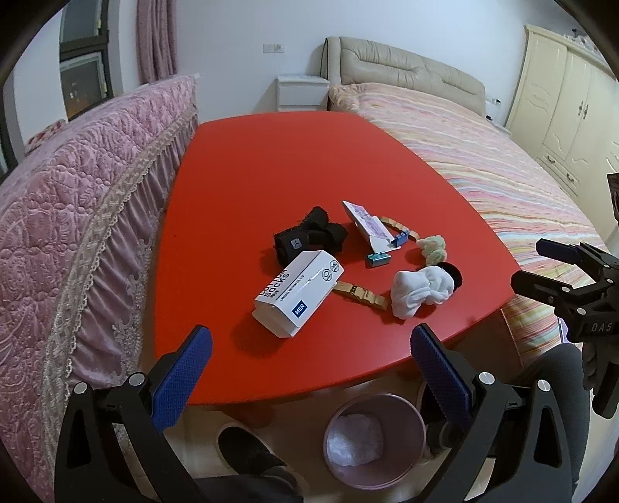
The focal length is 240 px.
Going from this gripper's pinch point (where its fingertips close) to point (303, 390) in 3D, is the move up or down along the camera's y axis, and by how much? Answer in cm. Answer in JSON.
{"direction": "down", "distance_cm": 7.2}

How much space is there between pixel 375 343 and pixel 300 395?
0.08 m

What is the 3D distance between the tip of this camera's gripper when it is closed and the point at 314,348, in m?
0.08

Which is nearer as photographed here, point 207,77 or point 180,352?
point 180,352

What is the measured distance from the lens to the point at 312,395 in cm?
19.1

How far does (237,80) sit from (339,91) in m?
0.87

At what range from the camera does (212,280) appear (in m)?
0.24

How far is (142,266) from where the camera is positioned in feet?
1.12

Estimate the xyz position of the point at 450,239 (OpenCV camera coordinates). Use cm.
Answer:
(20.7, -3.5, 31.3)

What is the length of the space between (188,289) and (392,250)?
24.4 centimetres

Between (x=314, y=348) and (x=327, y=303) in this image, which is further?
(x=327, y=303)

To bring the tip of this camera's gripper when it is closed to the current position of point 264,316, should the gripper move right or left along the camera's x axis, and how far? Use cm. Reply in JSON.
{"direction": "left", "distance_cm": 3.9}

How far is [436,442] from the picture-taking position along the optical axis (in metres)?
0.40

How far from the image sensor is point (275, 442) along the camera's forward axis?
1.593 ft

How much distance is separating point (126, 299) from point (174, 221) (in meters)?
0.15

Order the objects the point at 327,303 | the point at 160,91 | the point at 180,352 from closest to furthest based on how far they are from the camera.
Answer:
the point at 180,352, the point at 327,303, the point at 160,91

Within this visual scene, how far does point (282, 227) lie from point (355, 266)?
0.10m

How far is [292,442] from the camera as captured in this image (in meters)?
0.49

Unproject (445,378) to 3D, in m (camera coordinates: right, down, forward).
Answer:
(0.050, 0.044, 0.072)

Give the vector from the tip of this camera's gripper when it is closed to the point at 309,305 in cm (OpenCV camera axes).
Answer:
(-0.2, -0.3, 4.4)

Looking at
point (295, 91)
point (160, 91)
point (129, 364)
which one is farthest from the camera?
point (295, 91)

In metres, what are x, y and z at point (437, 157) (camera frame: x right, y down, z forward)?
(0.415, -0.351, 0.659)

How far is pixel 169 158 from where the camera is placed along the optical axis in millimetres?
462

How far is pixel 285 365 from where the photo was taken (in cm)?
19.0

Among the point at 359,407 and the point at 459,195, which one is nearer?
the point at 459,195

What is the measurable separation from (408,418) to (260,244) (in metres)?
0.46

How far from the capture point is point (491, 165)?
29.19 inches
